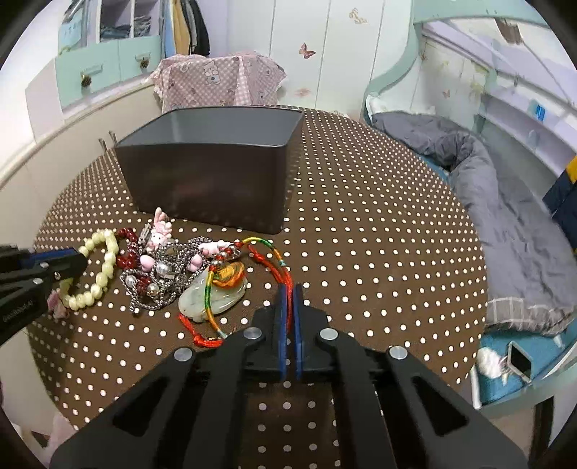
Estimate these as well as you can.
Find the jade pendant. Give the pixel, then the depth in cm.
(212, 297), 11.6 cm
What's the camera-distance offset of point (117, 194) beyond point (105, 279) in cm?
7.6 cm
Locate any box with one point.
(212, 173)
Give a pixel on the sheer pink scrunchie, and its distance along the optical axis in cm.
I can't tell, because I don't see any sheer pink scrunchie.
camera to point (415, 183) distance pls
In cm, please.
23.8 cm
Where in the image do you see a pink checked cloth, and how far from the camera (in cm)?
(219, 81), 84.8 cm
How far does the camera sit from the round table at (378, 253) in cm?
15.6 cm
